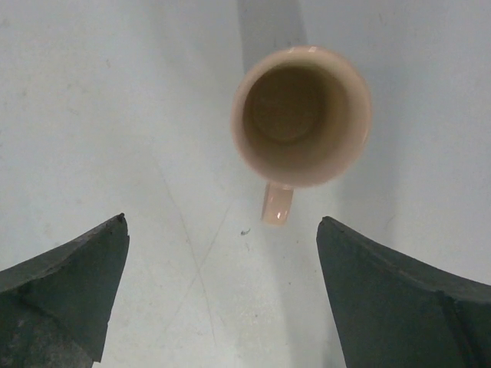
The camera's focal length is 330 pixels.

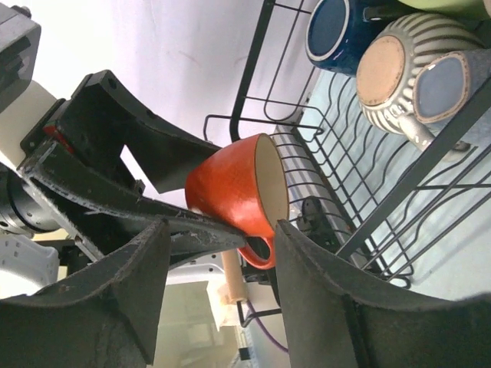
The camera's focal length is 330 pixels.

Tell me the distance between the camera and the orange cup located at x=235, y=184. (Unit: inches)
7.3 in
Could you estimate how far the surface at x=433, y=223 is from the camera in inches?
13.9 in
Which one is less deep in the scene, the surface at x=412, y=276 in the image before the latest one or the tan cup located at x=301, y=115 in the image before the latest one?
the surface at x=412, y=276 in the image before the latest one
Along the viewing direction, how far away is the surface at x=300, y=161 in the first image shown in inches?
10.8 in
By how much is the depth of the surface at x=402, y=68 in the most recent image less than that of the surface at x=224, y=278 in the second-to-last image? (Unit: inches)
5.8 in
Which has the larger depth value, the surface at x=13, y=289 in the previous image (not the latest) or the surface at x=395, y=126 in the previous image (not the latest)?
the surface at x=395, y=126 in the previous image (not the latest)
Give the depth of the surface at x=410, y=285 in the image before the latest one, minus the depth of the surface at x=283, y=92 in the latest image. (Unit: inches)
-23.3 in
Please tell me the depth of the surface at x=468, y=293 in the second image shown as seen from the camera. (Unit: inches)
12.5 in
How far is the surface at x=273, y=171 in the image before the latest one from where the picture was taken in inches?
9.3 in
